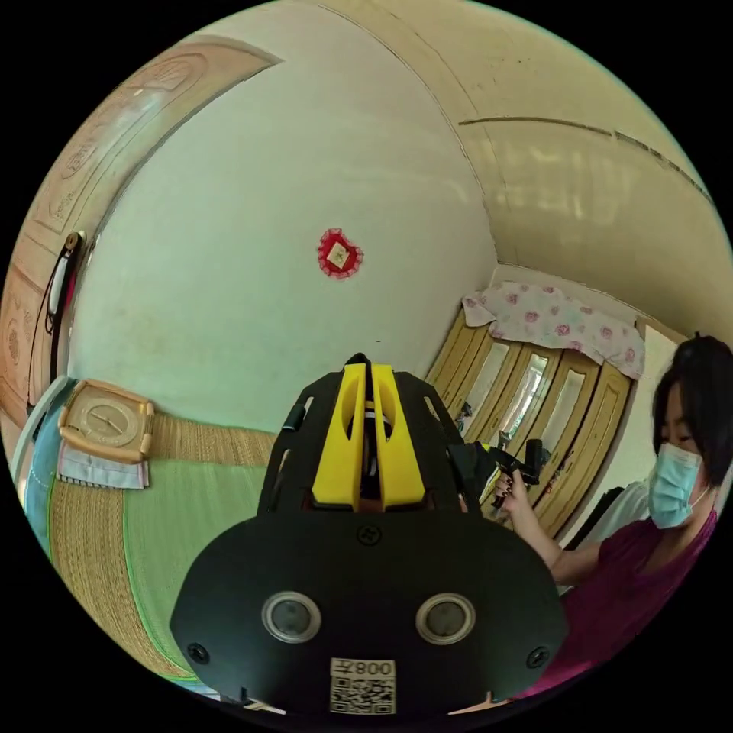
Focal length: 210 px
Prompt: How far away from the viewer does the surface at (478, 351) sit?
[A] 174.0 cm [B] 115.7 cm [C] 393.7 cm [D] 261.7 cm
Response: [A] 174.0 cm

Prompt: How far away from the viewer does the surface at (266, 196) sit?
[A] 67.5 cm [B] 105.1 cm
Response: [A] 67.5 cm

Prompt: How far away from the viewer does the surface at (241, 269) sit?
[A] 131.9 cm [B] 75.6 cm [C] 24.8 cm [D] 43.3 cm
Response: [B] 75.6 cm

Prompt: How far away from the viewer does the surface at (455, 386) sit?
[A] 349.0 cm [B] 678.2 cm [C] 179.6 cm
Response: [C] 179.6 cm

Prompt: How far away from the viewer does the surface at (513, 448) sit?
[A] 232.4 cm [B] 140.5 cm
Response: [B] 140.5 cm

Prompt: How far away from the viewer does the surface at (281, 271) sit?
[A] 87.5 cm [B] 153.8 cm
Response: [A] 87.5 cm

